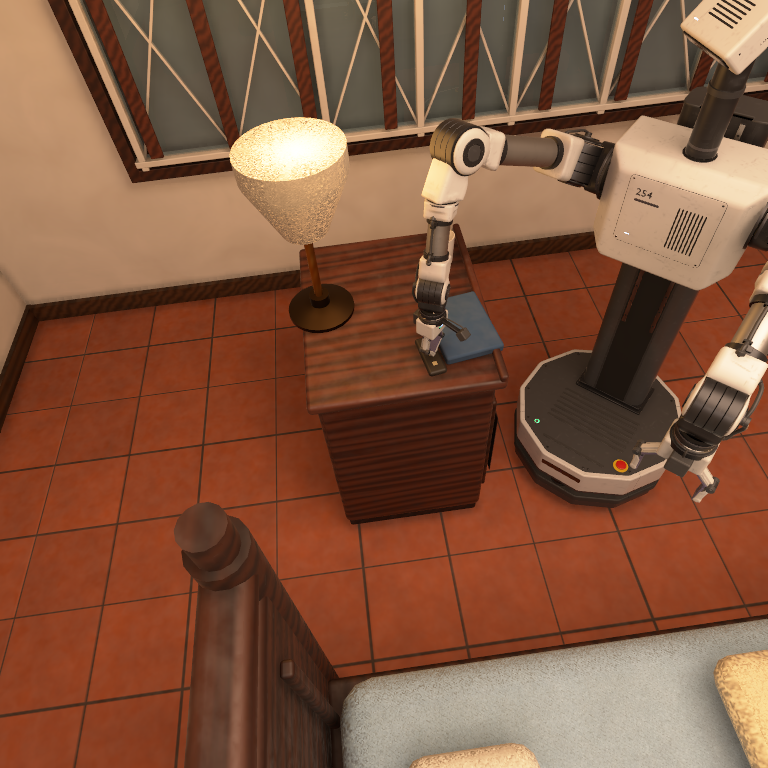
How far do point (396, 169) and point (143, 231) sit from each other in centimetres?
115.6

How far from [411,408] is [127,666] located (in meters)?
1.266

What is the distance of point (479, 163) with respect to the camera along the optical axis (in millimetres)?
1155

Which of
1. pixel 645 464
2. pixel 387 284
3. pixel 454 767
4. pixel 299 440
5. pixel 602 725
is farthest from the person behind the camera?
pixel 299 440

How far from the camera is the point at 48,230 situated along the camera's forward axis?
2.495 metres

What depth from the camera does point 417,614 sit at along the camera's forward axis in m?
1.879

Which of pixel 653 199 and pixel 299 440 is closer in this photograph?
pixel 653 199

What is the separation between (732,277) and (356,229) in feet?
5.912

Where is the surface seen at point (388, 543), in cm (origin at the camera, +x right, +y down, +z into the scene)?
(1.6, 56.6, 203.3)

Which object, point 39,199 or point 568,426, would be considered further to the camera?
point 39,199

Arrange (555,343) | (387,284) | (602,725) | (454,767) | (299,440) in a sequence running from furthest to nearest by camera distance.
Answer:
(555,343)
(299,440)
(387,284)
(602,725)
(454,767)

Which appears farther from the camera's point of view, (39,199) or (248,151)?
(39,199)

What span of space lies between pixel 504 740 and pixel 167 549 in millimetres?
1372

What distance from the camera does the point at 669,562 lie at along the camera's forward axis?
1.929m

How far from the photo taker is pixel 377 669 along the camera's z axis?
5.858ft

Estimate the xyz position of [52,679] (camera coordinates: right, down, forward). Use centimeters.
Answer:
(-105.8, 94.3, 182.8)

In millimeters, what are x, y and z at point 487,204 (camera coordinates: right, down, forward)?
(482, -835, 2667)

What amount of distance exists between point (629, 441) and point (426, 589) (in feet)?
2.776

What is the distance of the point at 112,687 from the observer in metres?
1.803

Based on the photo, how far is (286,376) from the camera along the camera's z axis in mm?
2532

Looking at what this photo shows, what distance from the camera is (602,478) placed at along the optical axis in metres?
1.862

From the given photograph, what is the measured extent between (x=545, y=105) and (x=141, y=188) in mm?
1667

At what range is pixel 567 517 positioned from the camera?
2049 millimetres
